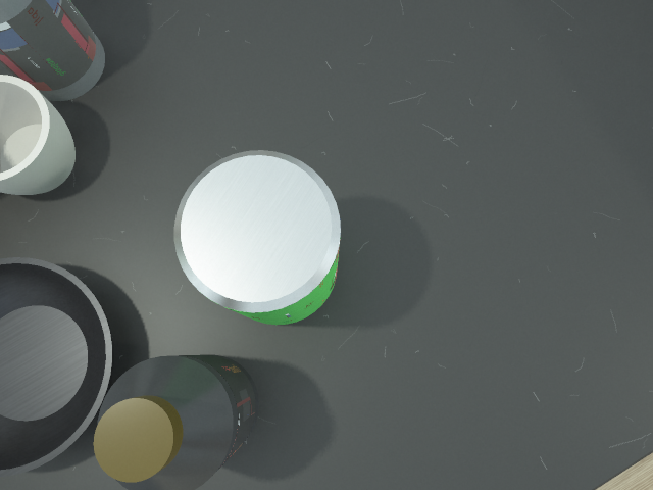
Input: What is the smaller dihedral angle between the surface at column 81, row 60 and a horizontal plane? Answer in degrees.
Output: ~90 deg
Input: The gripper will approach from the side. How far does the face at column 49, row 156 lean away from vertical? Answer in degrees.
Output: ~2 deg
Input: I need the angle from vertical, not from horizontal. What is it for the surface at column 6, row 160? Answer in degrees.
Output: ~90 deg
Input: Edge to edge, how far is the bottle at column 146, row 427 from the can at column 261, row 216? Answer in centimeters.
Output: ~2.8 centimetres
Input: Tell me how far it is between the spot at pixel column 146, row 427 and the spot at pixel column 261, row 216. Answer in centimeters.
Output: ~9.5 centimetres
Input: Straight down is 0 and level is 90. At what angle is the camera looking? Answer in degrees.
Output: ~12 deg
